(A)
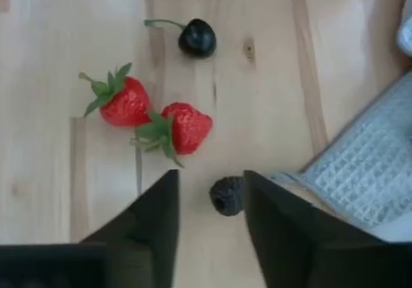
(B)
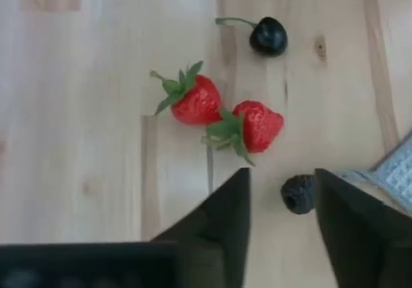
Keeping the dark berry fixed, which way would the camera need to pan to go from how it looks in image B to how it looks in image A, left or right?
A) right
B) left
A)
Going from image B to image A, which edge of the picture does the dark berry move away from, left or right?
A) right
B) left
A)
